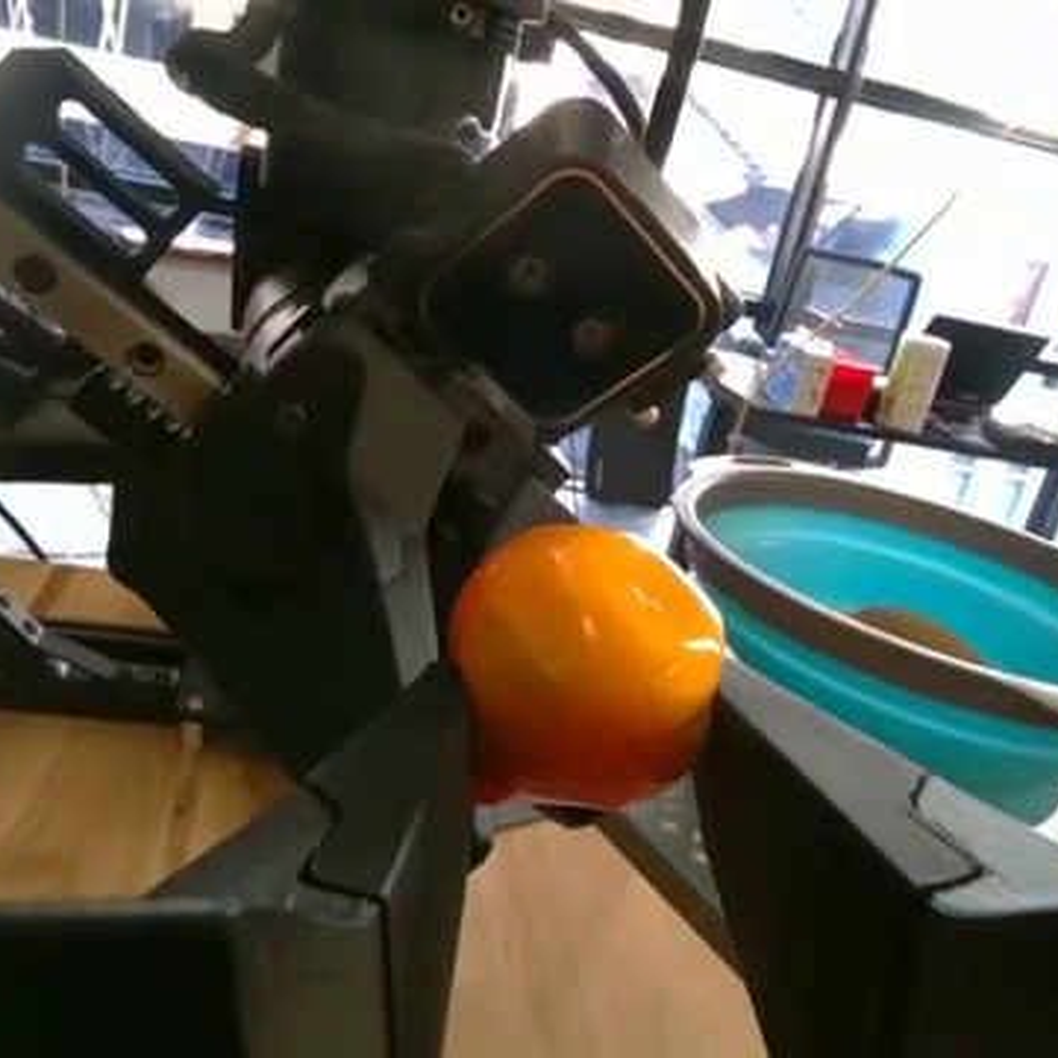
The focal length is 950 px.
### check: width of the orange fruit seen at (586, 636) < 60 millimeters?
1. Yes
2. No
1. Yes

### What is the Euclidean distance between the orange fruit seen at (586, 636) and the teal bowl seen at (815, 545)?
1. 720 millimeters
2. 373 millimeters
2. 373 millimeters

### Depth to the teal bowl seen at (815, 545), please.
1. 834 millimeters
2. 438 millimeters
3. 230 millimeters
2. 438 millimeters

